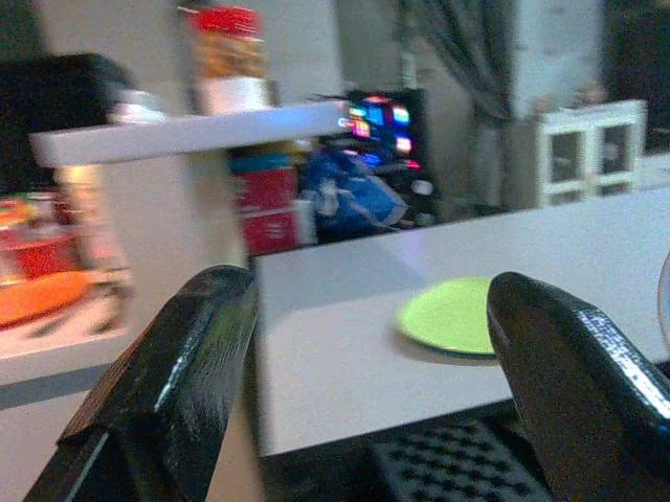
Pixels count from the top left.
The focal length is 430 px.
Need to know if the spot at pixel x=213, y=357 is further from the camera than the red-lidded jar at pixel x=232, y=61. No
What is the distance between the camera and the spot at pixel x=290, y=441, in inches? About 15.4 inches.
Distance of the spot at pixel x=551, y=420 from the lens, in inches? Close to 2.9 inches.
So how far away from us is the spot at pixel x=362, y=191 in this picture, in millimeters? 1160 millimeters from the camera.
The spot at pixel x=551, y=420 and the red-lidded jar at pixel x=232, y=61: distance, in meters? roughly 0.533 meters
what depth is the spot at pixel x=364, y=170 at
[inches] 46.6 inches from the camera.
